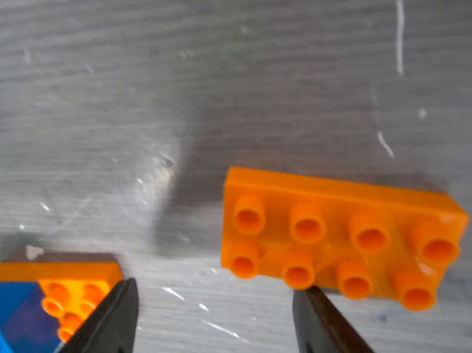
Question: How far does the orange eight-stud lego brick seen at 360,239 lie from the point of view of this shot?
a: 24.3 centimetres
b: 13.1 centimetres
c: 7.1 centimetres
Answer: c

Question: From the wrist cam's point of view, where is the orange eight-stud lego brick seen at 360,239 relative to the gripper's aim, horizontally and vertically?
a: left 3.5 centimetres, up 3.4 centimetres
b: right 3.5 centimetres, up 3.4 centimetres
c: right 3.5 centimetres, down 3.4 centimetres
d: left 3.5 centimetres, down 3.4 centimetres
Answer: b

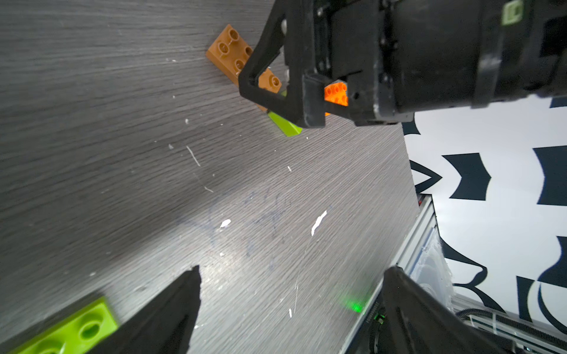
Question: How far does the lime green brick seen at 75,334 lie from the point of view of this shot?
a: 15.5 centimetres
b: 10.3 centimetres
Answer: b

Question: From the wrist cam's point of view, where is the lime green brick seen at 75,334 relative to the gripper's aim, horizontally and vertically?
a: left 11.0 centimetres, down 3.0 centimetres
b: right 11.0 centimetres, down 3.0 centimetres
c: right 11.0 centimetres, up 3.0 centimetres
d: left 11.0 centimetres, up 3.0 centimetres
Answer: a

